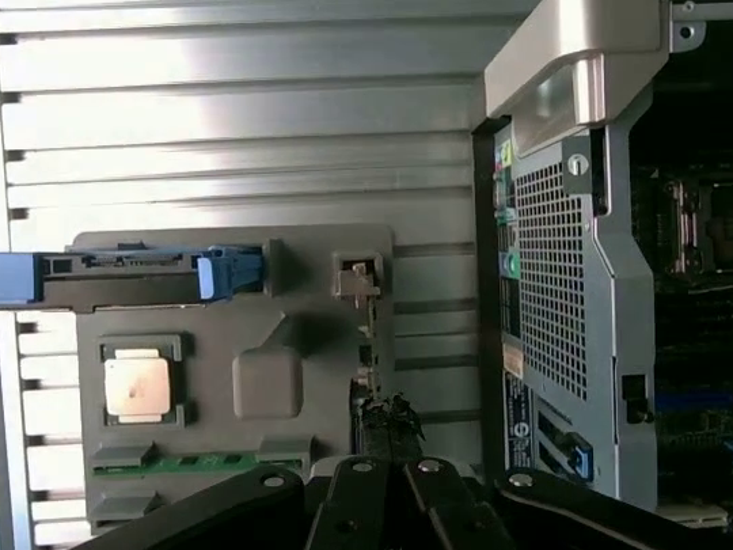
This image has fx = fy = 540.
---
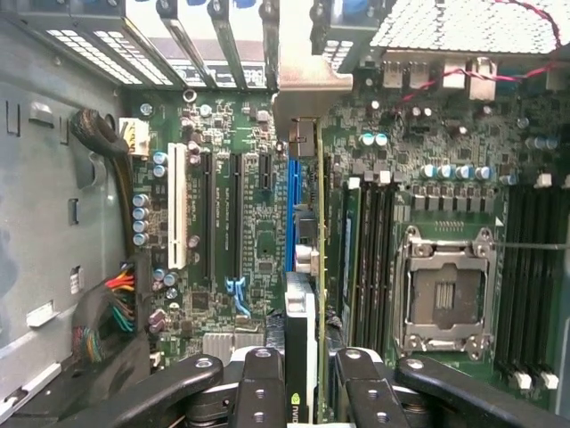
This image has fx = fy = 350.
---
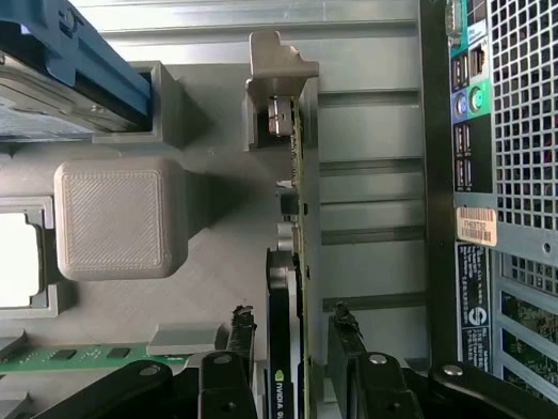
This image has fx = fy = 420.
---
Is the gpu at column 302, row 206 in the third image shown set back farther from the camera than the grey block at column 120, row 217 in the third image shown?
yes
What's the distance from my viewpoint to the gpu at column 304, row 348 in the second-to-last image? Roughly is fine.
126 mm
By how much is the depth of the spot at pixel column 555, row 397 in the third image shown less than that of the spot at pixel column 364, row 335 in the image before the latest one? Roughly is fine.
74 mm
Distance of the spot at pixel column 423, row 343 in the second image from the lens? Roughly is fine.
264 mm
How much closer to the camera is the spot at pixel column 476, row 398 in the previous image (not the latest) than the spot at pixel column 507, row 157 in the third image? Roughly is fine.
99 mm
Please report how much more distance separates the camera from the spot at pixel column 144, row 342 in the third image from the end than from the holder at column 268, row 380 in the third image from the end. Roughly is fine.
124 mm
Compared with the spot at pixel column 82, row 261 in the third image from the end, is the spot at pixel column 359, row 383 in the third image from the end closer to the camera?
no
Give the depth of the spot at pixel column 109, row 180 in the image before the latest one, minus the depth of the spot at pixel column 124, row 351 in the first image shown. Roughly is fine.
-120 mm
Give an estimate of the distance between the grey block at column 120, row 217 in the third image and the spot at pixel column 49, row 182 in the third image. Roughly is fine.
163 mm
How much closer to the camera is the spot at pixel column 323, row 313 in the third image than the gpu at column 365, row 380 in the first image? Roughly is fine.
58 mm
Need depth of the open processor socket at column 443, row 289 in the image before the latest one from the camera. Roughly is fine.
261 mm
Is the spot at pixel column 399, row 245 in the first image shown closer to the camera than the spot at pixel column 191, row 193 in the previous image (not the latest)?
no
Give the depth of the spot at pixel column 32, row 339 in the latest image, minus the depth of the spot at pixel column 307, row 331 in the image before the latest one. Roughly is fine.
109 mm
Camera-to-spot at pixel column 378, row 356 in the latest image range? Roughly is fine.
108 mm
